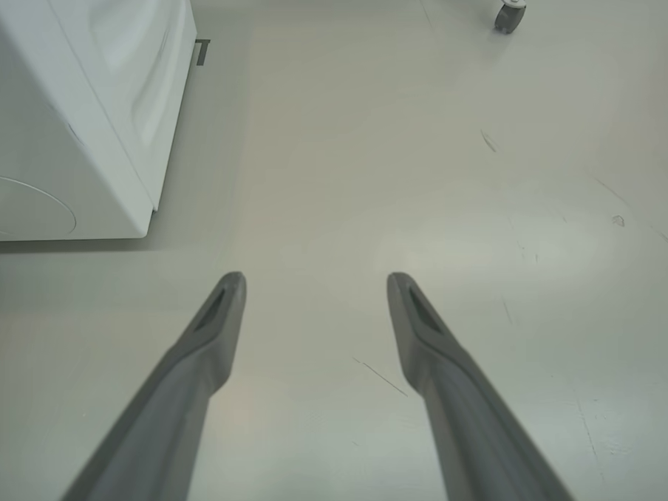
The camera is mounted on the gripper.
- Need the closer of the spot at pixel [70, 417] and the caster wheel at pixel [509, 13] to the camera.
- The spot at pixel [70, 417].
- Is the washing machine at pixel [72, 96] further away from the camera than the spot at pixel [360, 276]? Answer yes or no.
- No.
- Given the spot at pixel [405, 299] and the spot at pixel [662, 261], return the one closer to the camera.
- The spot at pixel [405, 299].
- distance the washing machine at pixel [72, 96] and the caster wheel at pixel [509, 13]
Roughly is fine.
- Roughly 0.77 m.
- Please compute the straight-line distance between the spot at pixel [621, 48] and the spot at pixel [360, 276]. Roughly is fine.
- Roughly 0.77 m.
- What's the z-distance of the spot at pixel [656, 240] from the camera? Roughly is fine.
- Roughly 0.49 m.
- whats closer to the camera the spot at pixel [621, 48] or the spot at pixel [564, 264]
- The spot at pixel [564, 264].
